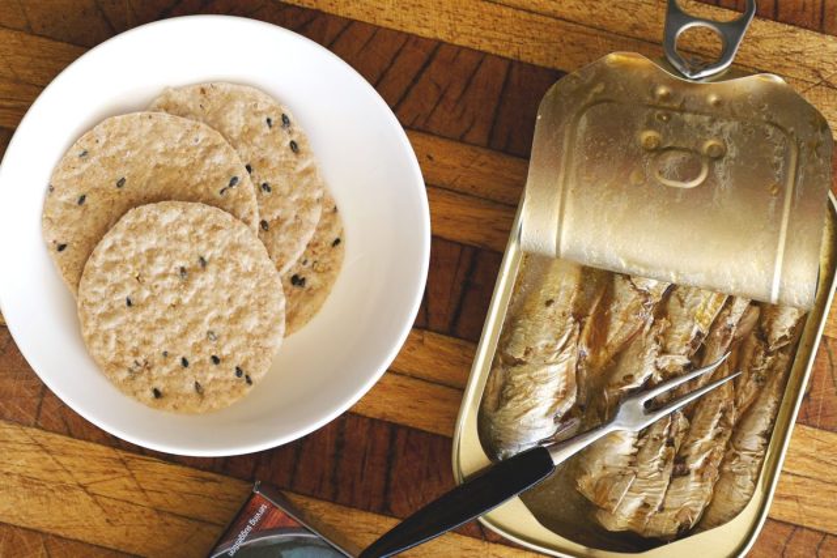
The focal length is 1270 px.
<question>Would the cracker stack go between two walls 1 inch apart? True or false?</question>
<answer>false</answer>
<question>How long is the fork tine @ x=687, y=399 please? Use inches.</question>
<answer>approx. 0.9 inches</answer>
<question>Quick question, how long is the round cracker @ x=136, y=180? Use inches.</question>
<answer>approx. 1.6 inches</answer>
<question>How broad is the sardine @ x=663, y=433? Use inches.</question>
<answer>approx. 0.7 inches</answer>
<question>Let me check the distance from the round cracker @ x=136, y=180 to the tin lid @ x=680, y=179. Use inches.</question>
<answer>approx. 4.3 inches</answer>
